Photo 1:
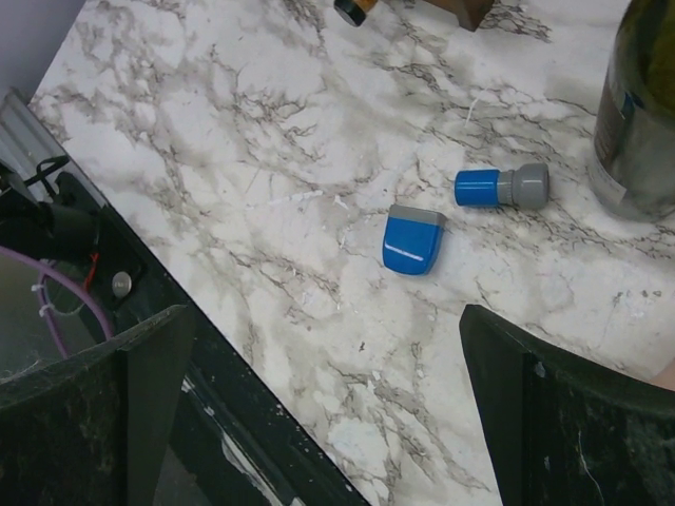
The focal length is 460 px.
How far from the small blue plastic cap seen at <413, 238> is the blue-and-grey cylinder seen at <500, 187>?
~7.4 cm.

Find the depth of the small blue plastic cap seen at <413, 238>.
~35.6 cm.

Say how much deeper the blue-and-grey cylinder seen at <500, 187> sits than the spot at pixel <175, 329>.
~19.3 cm.

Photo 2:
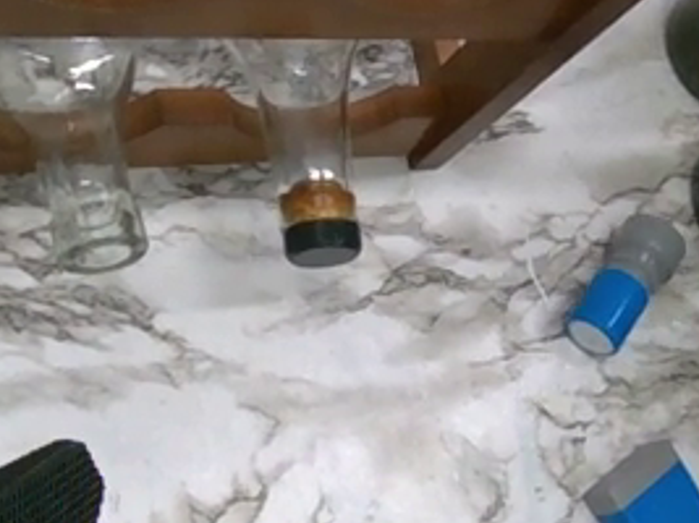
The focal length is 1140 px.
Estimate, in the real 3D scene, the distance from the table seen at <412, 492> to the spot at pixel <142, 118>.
~18.0 cm.

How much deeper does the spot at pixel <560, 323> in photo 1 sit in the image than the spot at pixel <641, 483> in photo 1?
~26.5 cm.

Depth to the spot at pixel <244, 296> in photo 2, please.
~45.8 cm.

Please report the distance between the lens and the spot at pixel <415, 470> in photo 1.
~35.9 cm.

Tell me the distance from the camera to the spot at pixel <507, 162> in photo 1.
~35.3 cm.

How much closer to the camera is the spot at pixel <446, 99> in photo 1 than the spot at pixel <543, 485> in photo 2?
10.1 cm.

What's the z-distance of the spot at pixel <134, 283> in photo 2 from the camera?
~44.4 cm.

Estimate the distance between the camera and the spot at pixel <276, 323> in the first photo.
~42.8 cm.

